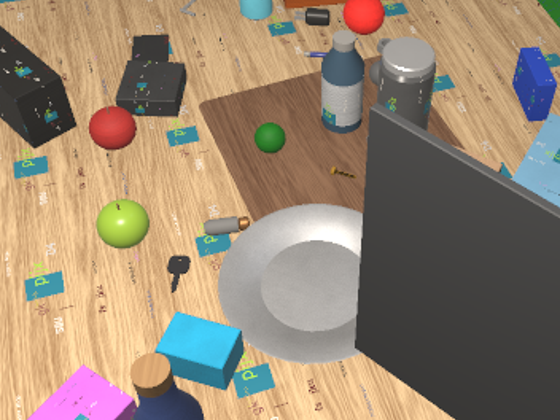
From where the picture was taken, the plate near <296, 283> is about 95.6 cm away.
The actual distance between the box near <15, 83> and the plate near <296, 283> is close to 45.0 cm.
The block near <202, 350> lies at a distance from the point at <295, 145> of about 36.2 cm.
